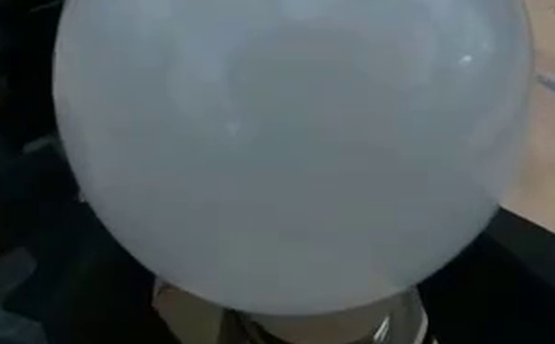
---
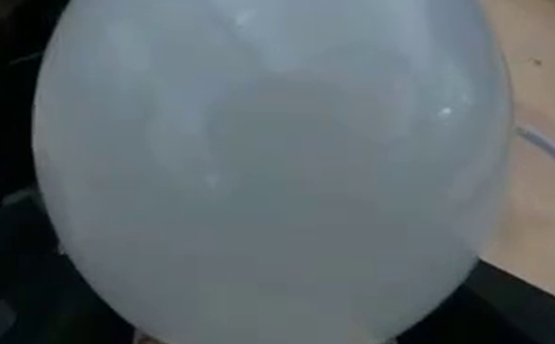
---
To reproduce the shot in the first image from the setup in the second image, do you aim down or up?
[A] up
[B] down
B
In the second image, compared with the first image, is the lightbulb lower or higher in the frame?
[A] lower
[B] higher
A
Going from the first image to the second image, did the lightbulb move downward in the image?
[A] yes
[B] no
A
